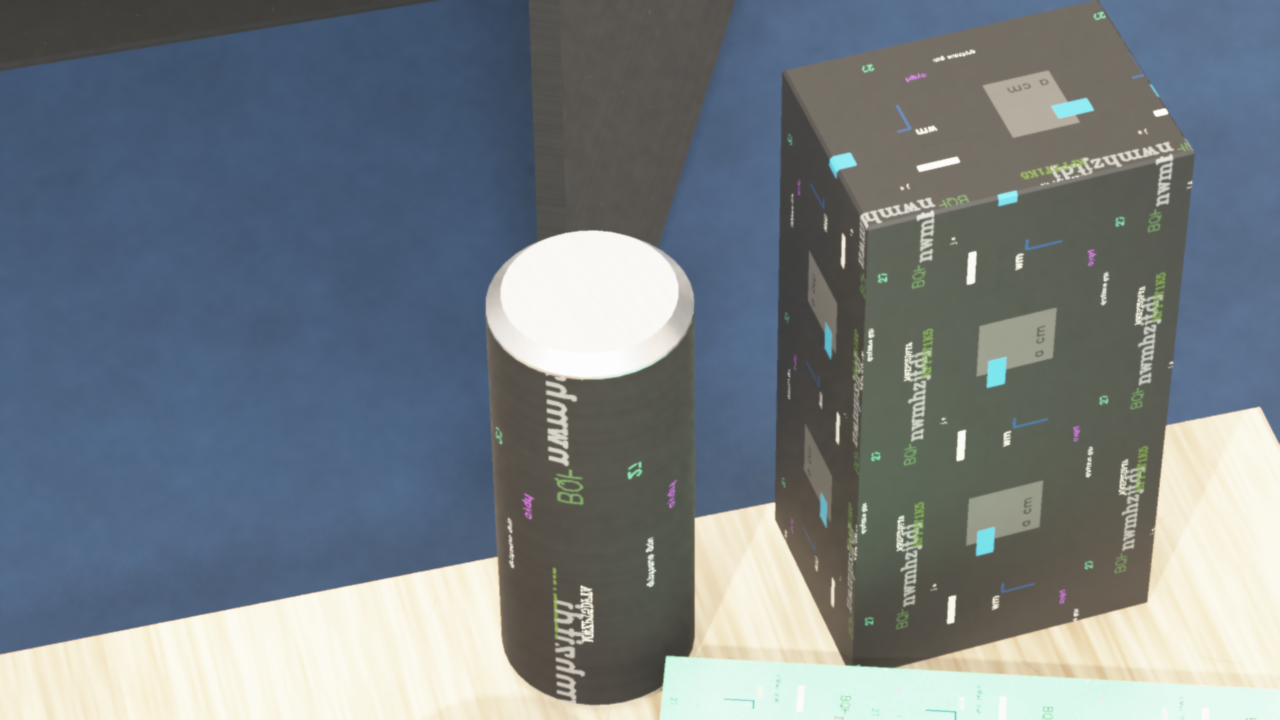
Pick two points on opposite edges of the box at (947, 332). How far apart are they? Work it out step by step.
True span ≈ 10.8 cm
Edge pixels: (778, 330), (1175, 337)
Span in pixels = √((1175 - 778)² + (337 - 330)²) = 397 px
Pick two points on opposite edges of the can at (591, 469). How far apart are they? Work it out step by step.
True span ≈ 5.2 cm
Edge pixels: (493, 469), (694, 469)
Span in pixels = 694 - 493 = 201 px
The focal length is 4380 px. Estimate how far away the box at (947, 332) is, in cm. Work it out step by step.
Depth = focal length · true span / span in pixels = 4380 · 10.8 / 397 = 119.2 cm
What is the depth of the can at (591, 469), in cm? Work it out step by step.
Depth = focal length · true span / span in pixels = 4380 · 5.2 / 201 = 113.3 cm
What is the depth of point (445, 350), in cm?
226.1
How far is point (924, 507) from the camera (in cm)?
115.4
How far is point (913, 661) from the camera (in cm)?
119.6
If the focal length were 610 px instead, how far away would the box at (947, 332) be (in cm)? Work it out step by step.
Depth = focal length · true span / span in pixels = 610 · 10.8 / 397 = 16.6 cm
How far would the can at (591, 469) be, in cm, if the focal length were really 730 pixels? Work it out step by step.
Depth = focal length · true span / span in pixels = 730 · 5.2 / 201 = 18.9 cm
